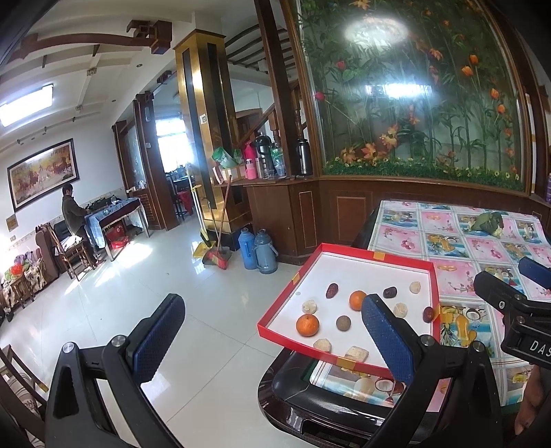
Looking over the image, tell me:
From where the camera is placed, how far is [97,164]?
3233 millimetres

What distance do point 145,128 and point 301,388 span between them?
12.649ft

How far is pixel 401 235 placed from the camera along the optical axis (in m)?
0.53

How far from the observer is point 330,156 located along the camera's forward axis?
154.7 centimetres

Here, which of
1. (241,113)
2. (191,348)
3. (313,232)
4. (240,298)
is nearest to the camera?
(191,348)

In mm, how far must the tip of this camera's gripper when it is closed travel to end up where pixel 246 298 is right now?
1525

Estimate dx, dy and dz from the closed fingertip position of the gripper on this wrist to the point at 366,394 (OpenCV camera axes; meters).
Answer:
(0.114, 0.163, 0.055)

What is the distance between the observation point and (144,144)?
2837 mm

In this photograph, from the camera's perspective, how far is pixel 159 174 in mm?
3197

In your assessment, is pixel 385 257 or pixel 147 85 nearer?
pixel 385 257

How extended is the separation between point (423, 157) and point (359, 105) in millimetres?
586

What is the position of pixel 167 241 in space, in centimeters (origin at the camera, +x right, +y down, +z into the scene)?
(-161.0, 12.4, 296.4)

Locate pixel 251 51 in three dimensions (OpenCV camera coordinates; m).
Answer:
(-0.392, -3.217, 2.725)

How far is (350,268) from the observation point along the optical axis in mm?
419

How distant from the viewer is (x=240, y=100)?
452.3 centimetres

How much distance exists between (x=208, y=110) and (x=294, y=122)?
881 mm

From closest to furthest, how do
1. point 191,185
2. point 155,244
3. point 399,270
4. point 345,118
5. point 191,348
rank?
point 399,270, point 191,348, point 345,118, point 191,185, point 155,244

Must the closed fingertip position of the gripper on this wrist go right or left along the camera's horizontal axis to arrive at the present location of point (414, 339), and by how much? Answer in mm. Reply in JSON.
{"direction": "right", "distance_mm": 56}

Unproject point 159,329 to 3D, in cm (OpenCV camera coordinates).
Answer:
(-5.0, 4.3, 7.7)

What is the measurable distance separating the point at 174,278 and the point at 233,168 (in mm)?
1249

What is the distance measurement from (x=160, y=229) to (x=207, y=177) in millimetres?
2032

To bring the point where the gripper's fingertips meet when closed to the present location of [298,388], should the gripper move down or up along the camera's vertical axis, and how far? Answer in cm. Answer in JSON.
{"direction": "down", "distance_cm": 16.4}

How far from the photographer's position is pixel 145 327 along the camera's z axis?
72 millimetres

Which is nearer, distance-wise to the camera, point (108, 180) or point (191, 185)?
point (191, 185)

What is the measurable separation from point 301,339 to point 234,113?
7.666ft

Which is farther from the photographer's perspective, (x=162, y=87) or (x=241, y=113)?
(x=241, y=113)

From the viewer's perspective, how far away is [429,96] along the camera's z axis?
3.031 ft
